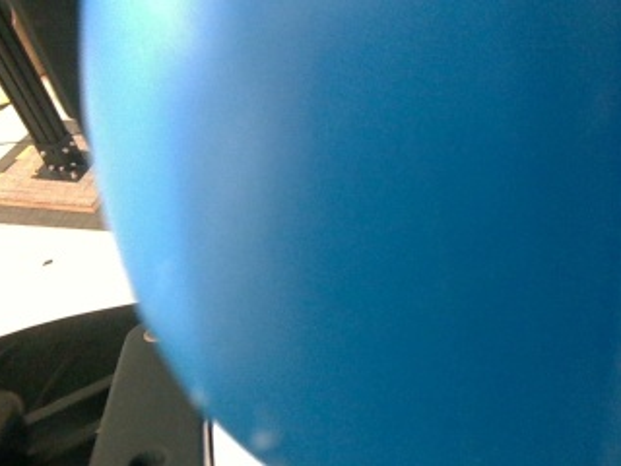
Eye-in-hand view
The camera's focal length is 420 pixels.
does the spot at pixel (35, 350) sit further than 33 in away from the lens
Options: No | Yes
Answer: No
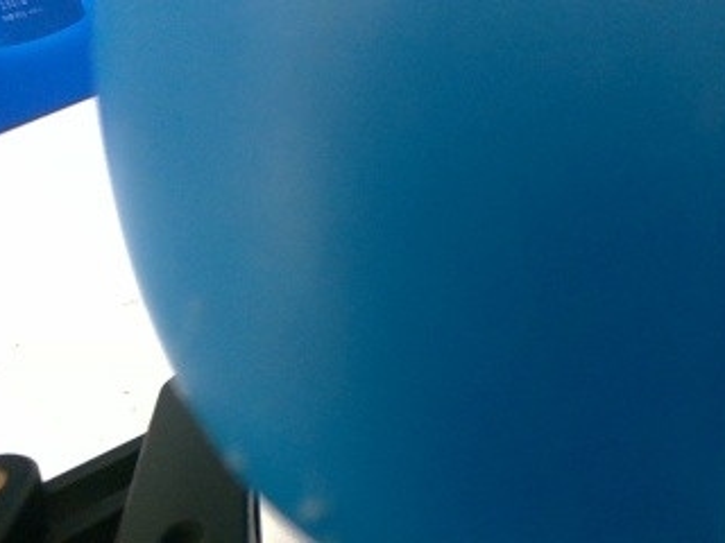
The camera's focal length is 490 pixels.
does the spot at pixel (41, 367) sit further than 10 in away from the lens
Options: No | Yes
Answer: No
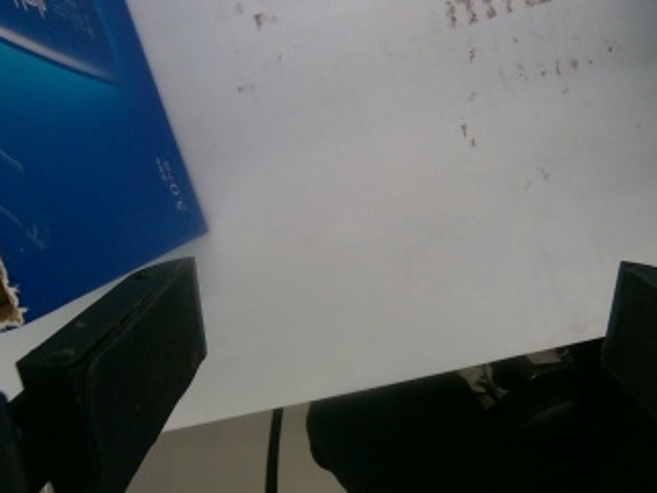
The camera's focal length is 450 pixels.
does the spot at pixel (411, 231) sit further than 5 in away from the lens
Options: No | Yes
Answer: Yes
